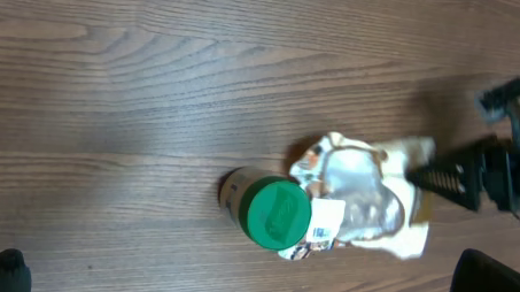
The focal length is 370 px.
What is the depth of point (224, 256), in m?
0.419
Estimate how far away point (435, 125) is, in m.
0.492
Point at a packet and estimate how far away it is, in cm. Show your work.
Position in the image: (371, 213)
Edge pixels: (354, 245), (360, 141)
Apparent size = √((360 − 354)² + (245 − 141)²) = 104 px
True size ≈ 12.9 cm
Distance = focal length × true size ÷ apparent size = 370 × 12.9 ÷ 104 = 45.9 cm
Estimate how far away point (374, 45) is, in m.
0.455
